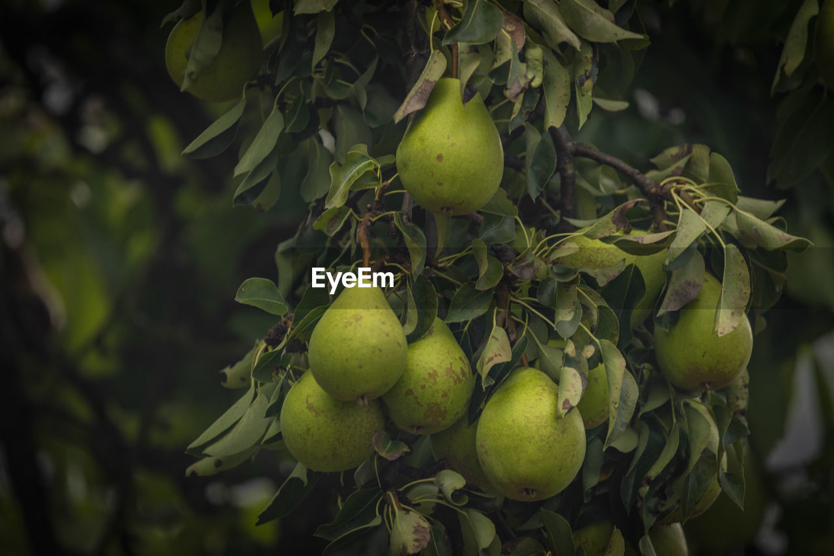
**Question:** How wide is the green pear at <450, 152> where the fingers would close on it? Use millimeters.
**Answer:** 68

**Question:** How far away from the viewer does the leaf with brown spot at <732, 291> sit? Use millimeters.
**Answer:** 822

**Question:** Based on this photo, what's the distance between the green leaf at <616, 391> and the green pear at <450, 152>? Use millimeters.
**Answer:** 190

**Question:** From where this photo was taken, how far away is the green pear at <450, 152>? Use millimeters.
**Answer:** 774

